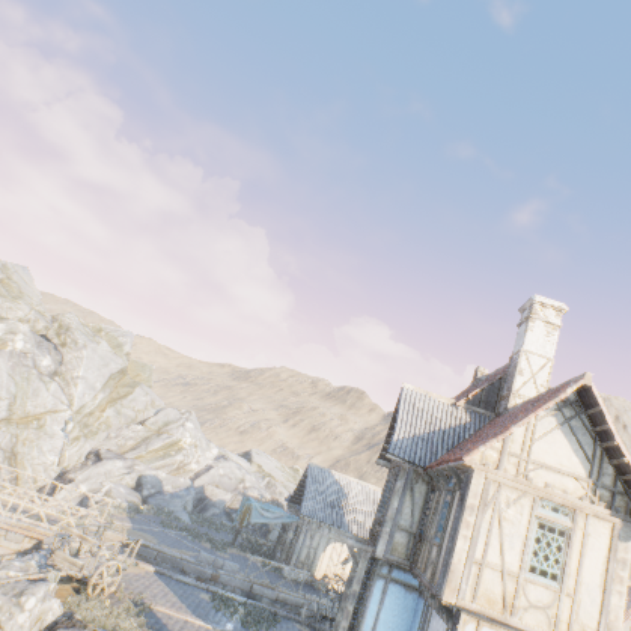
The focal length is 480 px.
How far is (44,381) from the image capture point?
39.8 meters

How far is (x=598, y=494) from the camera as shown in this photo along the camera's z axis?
11.3 meters

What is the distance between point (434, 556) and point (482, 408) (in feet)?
25.1

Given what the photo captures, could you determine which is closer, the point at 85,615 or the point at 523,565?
the point at 523,565

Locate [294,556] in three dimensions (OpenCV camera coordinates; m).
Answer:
(-1.05, 14.37, 28.82)

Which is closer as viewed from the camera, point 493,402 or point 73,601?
point 73,601

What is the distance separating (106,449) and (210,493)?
29.6 ft

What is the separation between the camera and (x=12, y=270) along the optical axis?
4497cm

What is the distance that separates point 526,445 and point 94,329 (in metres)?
44.4

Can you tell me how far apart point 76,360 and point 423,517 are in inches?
1429

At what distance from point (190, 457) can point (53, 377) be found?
41.4 ft

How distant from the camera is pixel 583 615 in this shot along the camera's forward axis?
1034cm

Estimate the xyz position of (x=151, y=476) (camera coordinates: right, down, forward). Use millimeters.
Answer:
(-12426, 12616, 38952)

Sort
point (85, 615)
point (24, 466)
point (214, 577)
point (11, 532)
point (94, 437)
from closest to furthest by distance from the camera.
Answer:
point (85, 615) < point (11, 532) < point (214, 577) < point (24, 466) < point (94, 437)

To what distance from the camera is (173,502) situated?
120 ft

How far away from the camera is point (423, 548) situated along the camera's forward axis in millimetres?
13835

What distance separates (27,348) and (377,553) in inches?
1378

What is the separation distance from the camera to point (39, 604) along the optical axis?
43.3ft

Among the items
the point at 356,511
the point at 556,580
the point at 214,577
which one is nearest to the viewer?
the point at 556,580

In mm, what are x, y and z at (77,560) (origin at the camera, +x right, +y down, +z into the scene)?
(-7096, 7504, 15481)

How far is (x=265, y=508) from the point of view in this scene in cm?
2958

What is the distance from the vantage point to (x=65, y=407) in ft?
132

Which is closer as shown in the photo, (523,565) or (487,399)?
(523,565)
